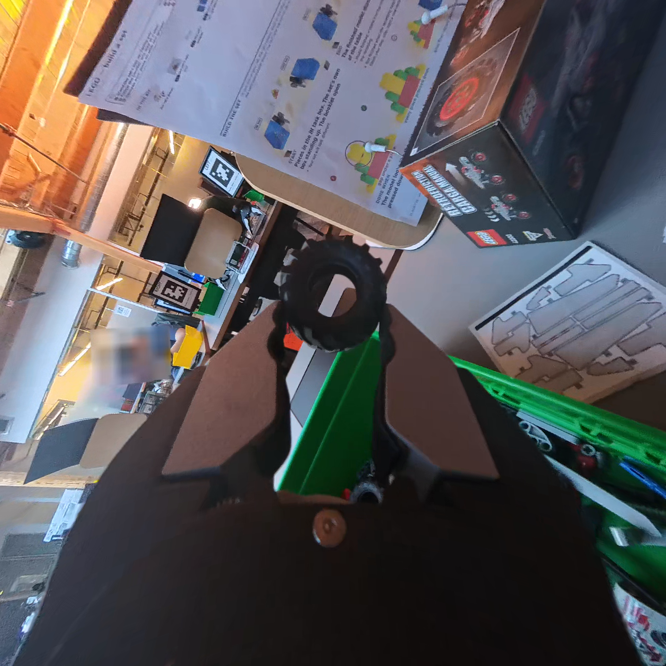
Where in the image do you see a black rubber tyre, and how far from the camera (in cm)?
(299, 288), 12.8 cm

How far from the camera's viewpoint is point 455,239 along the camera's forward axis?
35.5cm

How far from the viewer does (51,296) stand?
4996 mm

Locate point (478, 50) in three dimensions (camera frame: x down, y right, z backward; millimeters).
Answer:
(-215, 111, -213)

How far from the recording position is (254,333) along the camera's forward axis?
0.108 metres

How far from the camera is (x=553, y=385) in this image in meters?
0.220

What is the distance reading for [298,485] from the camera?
0.295m

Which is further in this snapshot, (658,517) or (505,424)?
(658,517)

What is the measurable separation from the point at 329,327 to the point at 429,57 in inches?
14.61

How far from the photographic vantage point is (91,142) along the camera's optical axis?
4.732 m

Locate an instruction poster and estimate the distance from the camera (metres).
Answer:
(288, 72), 0.303 metres

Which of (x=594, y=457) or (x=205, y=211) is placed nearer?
(x=594, y=457)

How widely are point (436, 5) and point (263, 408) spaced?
473mm

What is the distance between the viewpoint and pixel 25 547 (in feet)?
14.579

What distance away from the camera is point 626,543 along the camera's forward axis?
150 mm

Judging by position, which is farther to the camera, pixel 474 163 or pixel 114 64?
pixel 114 64

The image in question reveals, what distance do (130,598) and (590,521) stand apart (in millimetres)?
240

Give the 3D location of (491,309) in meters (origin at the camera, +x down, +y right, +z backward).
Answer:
(-0.024, 0.160, -0.283)

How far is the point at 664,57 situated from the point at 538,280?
0.685ft

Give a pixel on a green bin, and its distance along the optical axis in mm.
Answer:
(342, 396), 298 mm
